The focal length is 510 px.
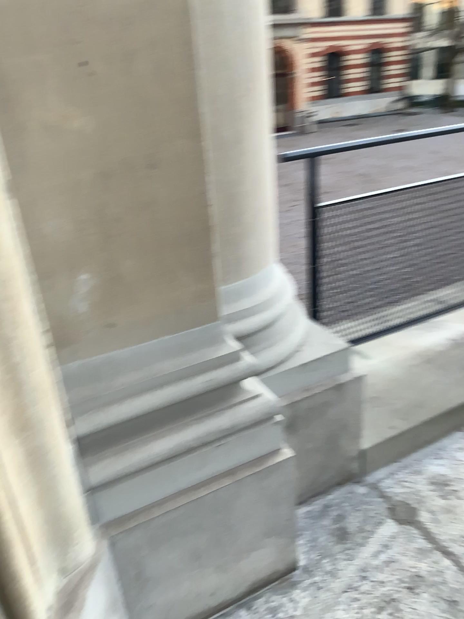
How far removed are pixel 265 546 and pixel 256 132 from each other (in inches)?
47.3

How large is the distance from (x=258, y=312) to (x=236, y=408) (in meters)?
0.34

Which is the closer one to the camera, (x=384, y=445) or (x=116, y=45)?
(x=116, y=45)

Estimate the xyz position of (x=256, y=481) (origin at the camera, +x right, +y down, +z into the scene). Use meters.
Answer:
(0.07, 0.49, 1.41)

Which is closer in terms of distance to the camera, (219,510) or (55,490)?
(55,490)

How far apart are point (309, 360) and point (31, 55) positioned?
3.79 feet

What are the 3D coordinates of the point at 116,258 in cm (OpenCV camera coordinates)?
(-26, -10, 116)

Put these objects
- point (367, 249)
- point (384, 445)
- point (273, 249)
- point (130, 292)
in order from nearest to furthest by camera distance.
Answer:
point (130, 292), point (273, 249), point (384, 445), point (367, 249)

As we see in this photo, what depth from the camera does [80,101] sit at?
1014mm

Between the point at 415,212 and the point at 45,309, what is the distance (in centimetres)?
168

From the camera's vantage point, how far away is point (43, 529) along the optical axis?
3.35 feet

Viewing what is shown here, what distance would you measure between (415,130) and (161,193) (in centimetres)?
127

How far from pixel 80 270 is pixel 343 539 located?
50.1 inches

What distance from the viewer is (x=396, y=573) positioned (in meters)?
1.61

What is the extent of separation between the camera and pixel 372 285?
2.20 m

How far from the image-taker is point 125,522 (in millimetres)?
1274

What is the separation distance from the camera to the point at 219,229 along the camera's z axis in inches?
48.9

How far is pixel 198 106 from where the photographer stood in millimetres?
1101

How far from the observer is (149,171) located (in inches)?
44.1

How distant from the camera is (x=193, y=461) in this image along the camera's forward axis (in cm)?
134

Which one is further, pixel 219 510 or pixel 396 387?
pixel 396 387

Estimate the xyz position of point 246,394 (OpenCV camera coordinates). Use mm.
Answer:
(42, 246, 1386)

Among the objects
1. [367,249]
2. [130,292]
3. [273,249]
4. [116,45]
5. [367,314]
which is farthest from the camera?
[367,314]
